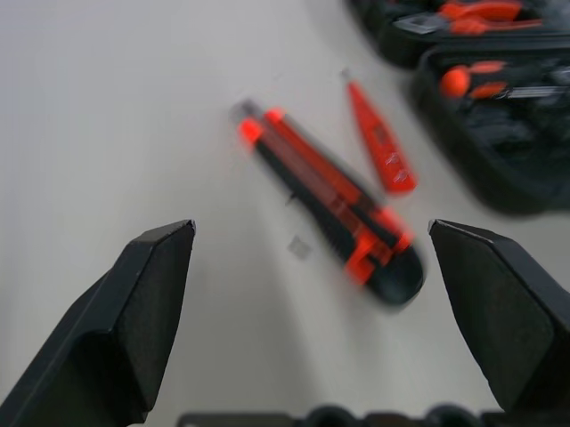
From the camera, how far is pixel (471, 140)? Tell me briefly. The distance between the lens and pixel (471, 140) is 20.0 cm.
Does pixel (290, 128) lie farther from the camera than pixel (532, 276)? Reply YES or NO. YES.
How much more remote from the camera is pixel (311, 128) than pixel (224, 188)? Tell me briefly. The depth gap between pixel (224, 188) and the farther pixel (311, 128) is 3.1 cm.
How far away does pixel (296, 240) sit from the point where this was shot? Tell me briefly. Relative to the camera, pixel (296, 240) sits at a depth of 17.2 cm.
